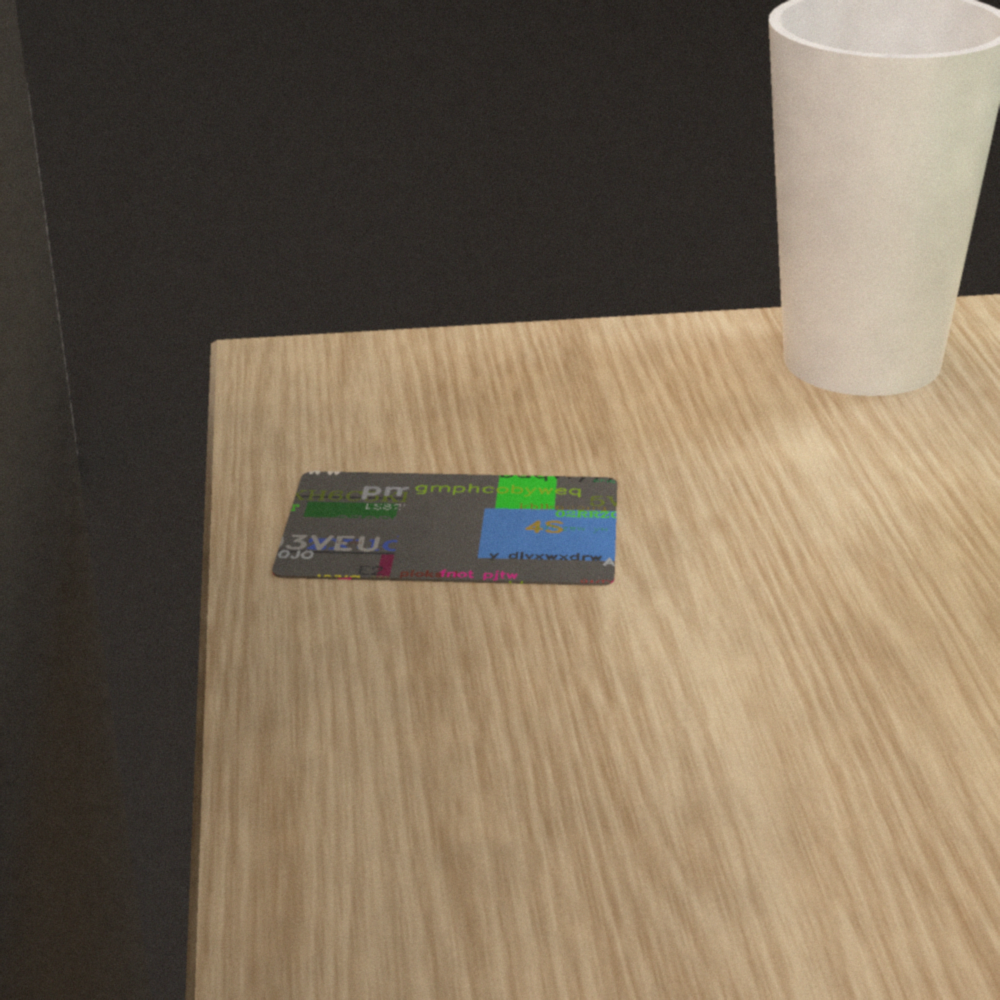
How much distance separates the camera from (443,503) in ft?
1.718

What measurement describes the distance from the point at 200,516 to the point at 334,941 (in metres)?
1.643

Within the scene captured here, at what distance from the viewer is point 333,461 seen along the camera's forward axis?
0.546 metres

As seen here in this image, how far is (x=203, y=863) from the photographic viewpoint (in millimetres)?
399

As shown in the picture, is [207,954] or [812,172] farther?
[812,172]

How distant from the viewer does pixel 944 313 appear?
0.571 meters

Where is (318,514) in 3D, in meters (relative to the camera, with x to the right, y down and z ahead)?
(-0.048, 0.004, 0.519)

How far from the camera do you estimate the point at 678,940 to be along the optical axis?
14.88 inches

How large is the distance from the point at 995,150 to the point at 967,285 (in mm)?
509

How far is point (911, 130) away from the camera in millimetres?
528

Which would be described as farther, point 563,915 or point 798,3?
point 798,3

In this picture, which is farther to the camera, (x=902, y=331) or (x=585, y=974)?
(x=902, y=331)

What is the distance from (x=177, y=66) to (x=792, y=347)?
2.873 m

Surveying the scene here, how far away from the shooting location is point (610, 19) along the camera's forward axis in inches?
138.20

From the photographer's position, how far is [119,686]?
1.740 m

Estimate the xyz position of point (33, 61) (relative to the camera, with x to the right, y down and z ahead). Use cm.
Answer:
(-79.0, -74.2, 334.0)

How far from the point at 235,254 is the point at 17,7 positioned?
1305 mm
